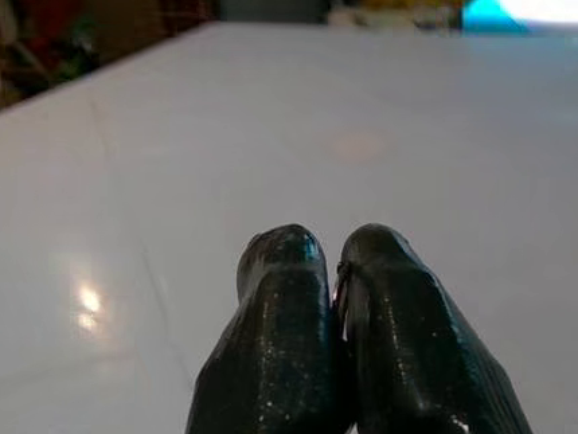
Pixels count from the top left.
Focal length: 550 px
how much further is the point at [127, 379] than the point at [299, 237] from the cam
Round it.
Along the optical axis, the point at [127, 379] is offset behind the point at [299, 237] by 12 cm.

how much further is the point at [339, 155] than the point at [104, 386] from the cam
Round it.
Along the optical axis, the point at [339, 155] is offset behind the point at [104, 386] by 18 cm.

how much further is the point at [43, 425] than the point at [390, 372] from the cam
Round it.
Along the optical axis, the point at [43, 425] is offset behind the point at [390, 372] by 14 cm.

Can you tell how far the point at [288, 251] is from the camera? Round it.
Along the camera's viewing axis, the point at [288, 251] is 9 cm out.

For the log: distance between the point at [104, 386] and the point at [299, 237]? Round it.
The distance of the point at [104, 386] from the point at [299, 237] is about 16 cm.

